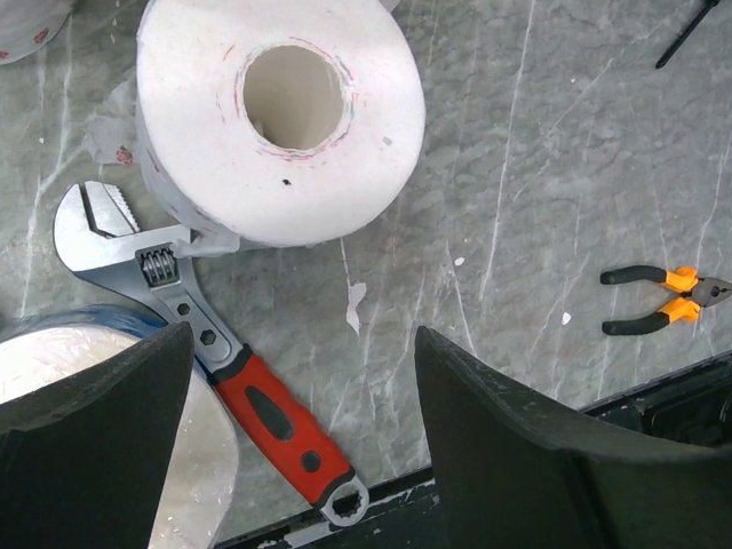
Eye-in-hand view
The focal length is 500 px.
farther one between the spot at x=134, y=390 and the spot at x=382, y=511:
the spot at x=382, y=511
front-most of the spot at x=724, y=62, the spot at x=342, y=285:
the spot at x=342, y=285
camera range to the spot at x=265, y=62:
178 mm
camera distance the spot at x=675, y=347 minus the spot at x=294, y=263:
144 mm
